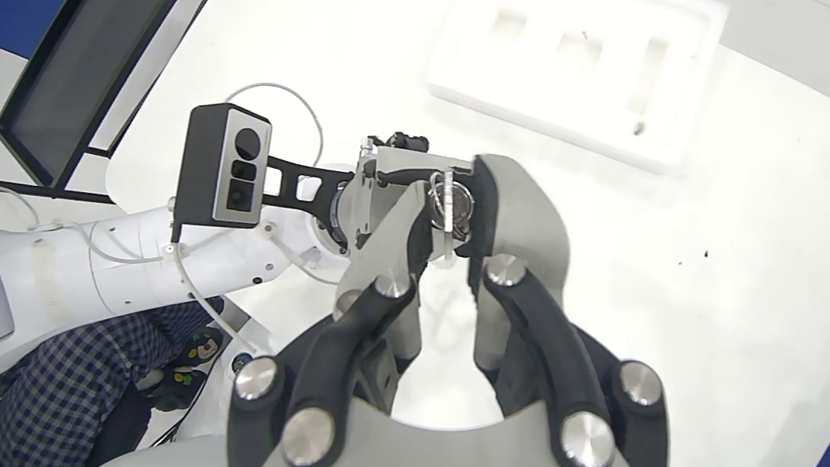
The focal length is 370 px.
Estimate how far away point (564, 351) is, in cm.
6.9
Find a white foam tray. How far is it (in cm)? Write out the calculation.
Position in the image: (599, 60)
Edges: (451, 11), (703, 92)
Apparent size = √((703 - 451)² + (92 - 11)²) = 265 px
True size ≈ 31.4 cm
Depth = focal length · true size / apparent size = 370 · 31.4 / 265 = 43.8 cm
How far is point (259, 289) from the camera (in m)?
0.486
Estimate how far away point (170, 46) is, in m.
1.260
